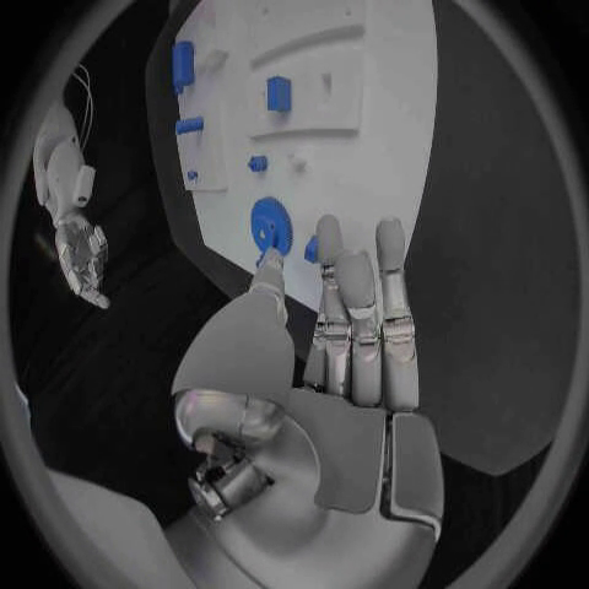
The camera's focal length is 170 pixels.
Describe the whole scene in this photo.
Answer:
A silver and grey robotic hand reaches toward a white surface holding several blue parts, including a toothed gear and a block. A second robotic hand is visible on the left against a dark background. The view is framed by a dark circular border.
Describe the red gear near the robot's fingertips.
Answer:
The gear near the fingertips is blue, not red.
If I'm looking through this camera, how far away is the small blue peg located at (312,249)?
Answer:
14.8cm.
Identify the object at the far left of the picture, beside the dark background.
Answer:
It is another robotic hand and forearm, light grey or silver in colour.
